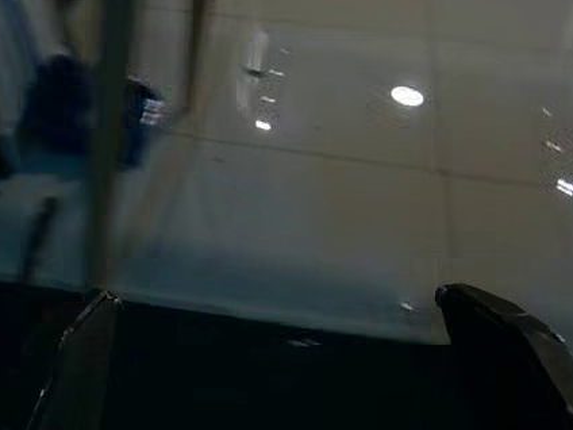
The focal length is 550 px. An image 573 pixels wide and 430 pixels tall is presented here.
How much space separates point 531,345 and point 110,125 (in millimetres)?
683

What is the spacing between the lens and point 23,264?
101.5 cm

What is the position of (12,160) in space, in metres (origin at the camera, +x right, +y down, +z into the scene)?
(-0.591, -0.118, 1.157)

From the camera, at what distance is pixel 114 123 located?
27.60 inches

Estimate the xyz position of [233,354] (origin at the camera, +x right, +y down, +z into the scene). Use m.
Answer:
(-0.091, 0.238, 0.928)

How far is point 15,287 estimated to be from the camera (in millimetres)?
978

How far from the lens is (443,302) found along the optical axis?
4.54 inches

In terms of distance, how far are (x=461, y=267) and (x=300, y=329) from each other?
1.119 feet

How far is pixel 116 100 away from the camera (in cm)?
67.5

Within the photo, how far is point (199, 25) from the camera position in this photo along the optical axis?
43.84 inches

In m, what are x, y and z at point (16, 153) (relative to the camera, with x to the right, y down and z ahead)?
(-0.586, -0.134, 1.166)

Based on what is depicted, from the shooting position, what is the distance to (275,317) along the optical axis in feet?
3.218

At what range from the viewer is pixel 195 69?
1.228 metres

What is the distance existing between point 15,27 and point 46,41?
0.119 m

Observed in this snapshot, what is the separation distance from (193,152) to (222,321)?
1.433ft

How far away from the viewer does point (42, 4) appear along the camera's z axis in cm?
120.1
